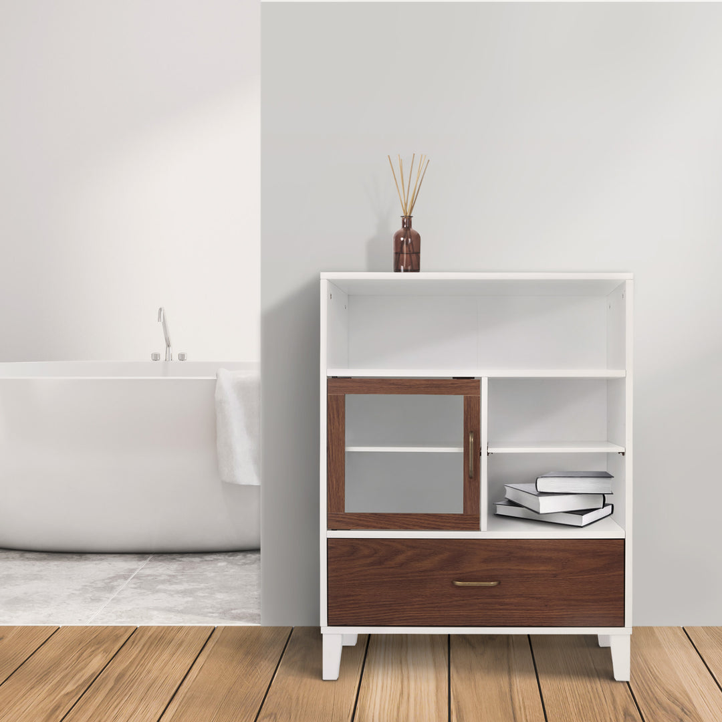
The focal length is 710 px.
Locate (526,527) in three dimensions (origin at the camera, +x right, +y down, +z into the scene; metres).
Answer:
(0.38, 0.38, 1.62)

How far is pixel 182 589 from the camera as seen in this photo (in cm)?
218

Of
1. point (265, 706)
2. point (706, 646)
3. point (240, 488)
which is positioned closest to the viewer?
point (265, 706)

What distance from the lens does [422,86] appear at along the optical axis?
1.88 m

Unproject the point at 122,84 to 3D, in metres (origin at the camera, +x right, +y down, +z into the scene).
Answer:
(-1.21, -1.40, 3.58)

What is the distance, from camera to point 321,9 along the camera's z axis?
187 centimetres

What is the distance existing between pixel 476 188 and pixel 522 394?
557 millimetres

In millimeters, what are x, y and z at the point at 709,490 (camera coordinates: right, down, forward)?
(916, 340, 1861)

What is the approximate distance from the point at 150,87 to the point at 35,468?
2074mm

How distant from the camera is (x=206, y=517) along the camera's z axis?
8.13 ft

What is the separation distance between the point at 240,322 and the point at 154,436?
3.90 ft

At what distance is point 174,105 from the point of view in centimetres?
358

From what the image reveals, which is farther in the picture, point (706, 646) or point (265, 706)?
point (706, 646)

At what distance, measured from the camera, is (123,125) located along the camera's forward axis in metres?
3.58

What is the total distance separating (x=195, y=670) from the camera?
1.63 meters

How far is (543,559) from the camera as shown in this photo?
1.56m

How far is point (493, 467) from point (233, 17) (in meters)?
2.81

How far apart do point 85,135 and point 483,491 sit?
9.81 feet

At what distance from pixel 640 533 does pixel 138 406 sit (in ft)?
5.45

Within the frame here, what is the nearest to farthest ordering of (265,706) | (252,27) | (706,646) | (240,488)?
(265,706) → (706,646) → (240,488) → (252,27)

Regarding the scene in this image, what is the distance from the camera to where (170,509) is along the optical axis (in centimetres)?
247

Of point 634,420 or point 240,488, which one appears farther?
point 240,488

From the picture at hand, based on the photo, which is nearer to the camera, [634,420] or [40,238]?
[634,420]
